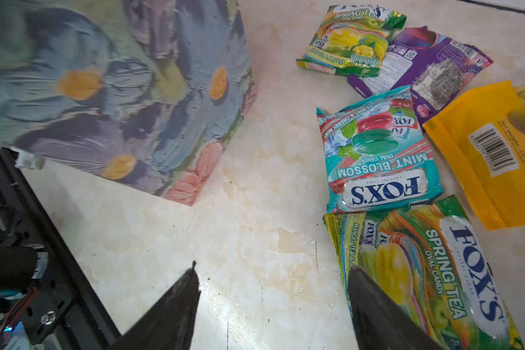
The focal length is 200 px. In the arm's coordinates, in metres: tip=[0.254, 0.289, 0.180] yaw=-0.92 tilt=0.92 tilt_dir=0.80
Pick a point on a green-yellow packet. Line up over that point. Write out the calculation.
Green-yellow packet: at (424, 273)
Spot straight below the gripper: (295, 269)
Gap right in the picture ≈ 0.127 m
Gap up in the picture ≈ -0.002 m
Picture right, in the arm's axes = (cos(yaw), sin(yaw)) = (cos(-0.92), sin(-0.92)) = (0.606, -0.796)
Picture up, in the arm's axes = (-sin(yaw), cos(yaw)) = (0.796, 0.606)
Move = gap right · picture right + gap up · picture up = 0.127 · (0.606, -0.796) + (-0.002) · (0.796, 0.606) = (0.075, -0.102) m
New position = tip + move = (0.254, 0.289) + (0.075, -0.102) = (0.329, 0.187) m
Length of the move = √(0.075² + (-0.102)²) = 0.127 m
Lined up before moving (within 0.02 m)? 0.127 ≥ 0.02, so no
